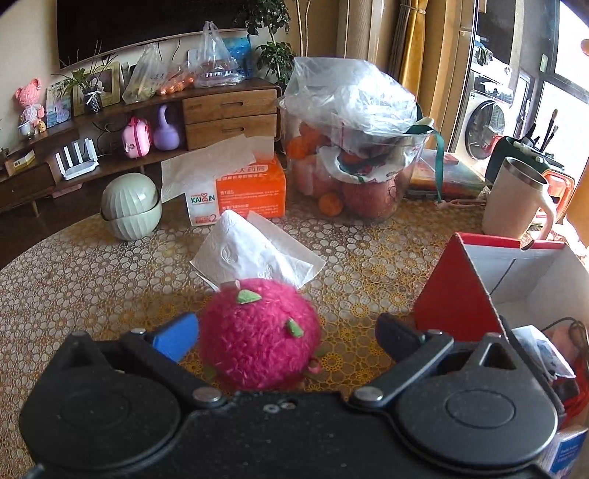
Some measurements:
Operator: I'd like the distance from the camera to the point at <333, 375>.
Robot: 8.8 inches
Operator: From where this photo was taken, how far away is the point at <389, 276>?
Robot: 12.3 inches
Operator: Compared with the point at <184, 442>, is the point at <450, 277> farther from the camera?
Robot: yes
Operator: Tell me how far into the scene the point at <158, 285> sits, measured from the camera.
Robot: 11.4 inches
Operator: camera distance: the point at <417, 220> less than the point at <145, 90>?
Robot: yes
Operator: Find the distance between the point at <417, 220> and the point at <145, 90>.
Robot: 53.6 inches
